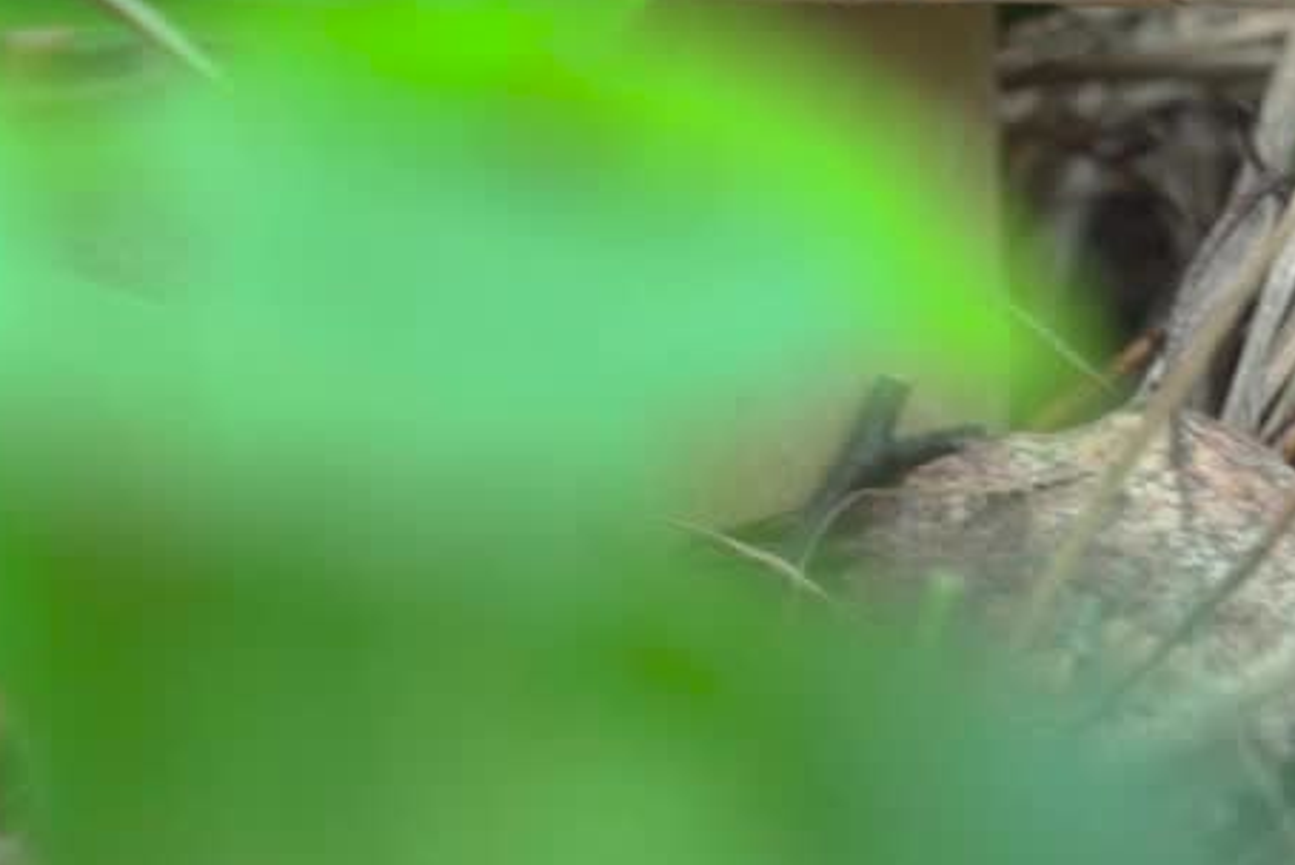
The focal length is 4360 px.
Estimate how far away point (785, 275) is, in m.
0.25
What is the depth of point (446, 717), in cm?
25.7
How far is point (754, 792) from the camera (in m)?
0.26
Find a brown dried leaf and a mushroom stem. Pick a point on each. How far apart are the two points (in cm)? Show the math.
Brown dried leaf: pixel (1150, 563), depth ≈ 38.3 cm
Mushroom stem: pixel (951, 192), depth ≈ 46.0 cm
Difference across the image ≈ 3.1 cm
Depth difference = 46.0 − 38.3 = 7.7 cm
Distance = √(difference across the image² + depth difference²) = √(3.1² + 7.7²) = 8.3 cm
